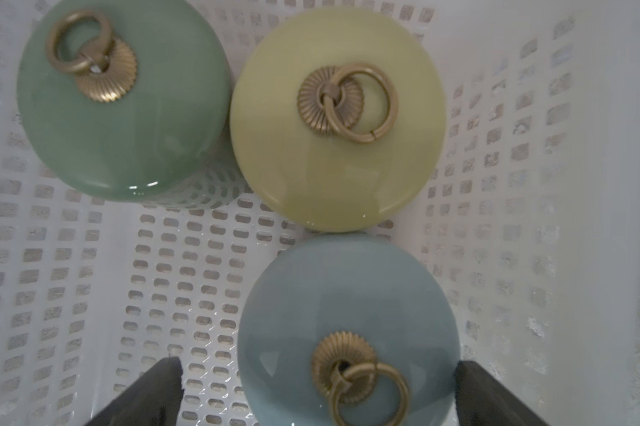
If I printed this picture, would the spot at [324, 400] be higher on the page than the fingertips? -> no
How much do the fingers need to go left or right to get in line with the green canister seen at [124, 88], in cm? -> left: 6.9 centimeters
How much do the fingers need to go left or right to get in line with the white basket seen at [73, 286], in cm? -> left: 15.0 centimeters
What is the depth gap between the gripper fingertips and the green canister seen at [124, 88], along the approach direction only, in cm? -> roughly 4.4 centimeters
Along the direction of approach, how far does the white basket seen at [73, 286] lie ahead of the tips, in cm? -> roughly 7.1 centimeters
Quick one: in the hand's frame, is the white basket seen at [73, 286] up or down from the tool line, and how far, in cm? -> down: 3.0 centimeters
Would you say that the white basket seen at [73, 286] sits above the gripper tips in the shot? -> yes
